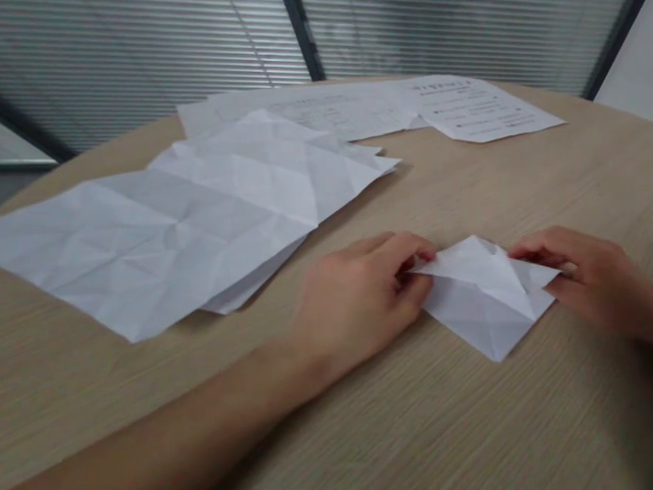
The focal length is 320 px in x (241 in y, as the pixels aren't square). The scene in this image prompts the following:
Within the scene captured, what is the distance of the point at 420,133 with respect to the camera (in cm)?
42.4

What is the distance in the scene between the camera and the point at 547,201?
29.3 centimetres

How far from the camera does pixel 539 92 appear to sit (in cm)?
48.6

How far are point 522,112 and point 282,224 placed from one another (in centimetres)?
43.7

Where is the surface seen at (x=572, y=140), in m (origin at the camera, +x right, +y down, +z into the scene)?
(0.335, -0.199, 0.354)

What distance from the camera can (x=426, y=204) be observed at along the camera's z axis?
32.6cm

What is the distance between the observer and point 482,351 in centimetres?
20.3

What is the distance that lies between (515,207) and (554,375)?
20.9cm

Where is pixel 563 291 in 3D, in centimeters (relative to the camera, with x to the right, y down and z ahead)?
(16.3, 5.0, 19.3)

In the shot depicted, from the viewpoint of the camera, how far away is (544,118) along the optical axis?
404 mm

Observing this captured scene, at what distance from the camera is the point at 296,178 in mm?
348

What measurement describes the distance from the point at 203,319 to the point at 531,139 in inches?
17.74

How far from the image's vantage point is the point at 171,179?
15.72 inches

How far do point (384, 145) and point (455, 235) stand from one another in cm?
21.0

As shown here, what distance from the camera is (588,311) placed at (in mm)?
179

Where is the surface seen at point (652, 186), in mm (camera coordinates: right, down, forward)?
(383, -90, 268)
